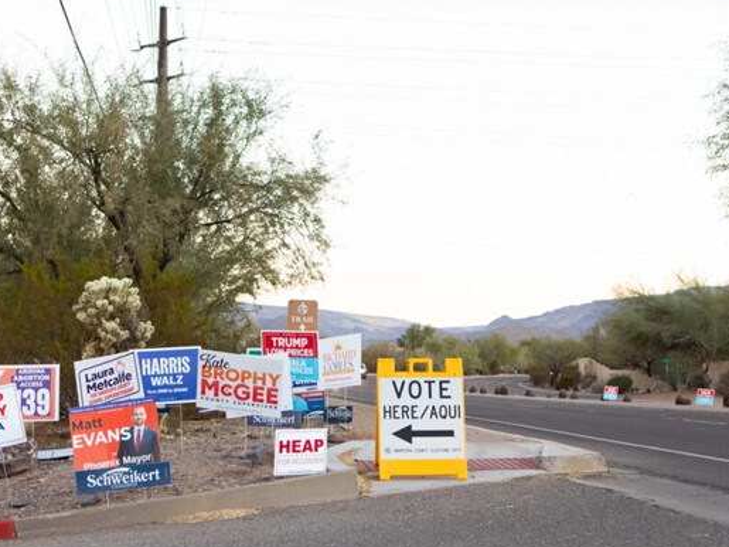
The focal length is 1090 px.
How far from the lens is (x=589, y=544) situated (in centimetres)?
859

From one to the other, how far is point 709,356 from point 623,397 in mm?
10645

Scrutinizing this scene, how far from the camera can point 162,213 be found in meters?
26.8

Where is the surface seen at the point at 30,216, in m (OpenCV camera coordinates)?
(-8.19, -1.40, 26.75)

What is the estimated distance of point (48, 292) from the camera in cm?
2319

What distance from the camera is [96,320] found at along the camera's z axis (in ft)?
71.4

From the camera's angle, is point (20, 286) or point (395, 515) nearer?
point (395, 515)

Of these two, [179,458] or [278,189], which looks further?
[278,189]

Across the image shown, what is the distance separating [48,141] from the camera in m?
27.1

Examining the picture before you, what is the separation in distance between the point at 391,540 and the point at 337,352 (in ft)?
33.8

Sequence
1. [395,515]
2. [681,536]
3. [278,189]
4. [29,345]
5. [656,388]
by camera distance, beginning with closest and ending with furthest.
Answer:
[681,536] → [395,515] → [29,345] → [278,189] → [656,388]

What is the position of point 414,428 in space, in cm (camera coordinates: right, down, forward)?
(62, 194, 1351)

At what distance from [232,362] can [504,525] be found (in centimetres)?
585

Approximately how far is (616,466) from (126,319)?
1082 centimetres

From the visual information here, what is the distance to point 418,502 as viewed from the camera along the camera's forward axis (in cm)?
1154

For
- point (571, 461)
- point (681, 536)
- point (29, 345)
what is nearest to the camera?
point (681, 536)

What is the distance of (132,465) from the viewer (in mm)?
12431

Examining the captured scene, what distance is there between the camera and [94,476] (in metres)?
12.3

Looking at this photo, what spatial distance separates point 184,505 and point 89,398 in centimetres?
303

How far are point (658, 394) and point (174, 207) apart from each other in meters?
37.7

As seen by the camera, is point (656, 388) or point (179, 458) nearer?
point (179, 458)

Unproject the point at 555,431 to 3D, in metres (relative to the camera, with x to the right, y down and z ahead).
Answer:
(4.34, 3.59, 24.56)

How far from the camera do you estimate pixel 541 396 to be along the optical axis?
187ft
